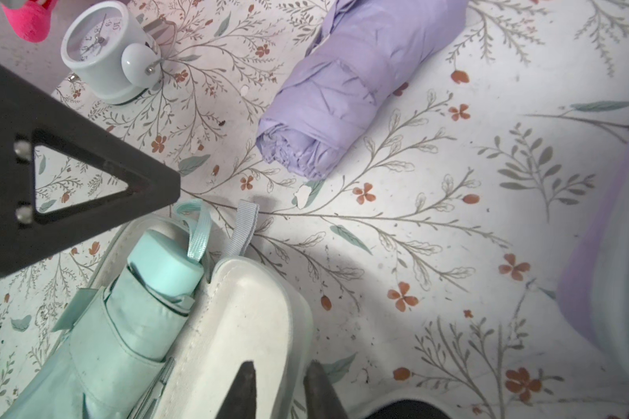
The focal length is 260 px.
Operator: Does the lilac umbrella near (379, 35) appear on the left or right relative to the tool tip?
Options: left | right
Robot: right
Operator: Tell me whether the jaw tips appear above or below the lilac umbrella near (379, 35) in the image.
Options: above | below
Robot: below
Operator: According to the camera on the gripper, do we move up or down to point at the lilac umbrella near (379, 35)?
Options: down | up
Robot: up
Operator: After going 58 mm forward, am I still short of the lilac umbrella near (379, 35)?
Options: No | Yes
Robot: Yes
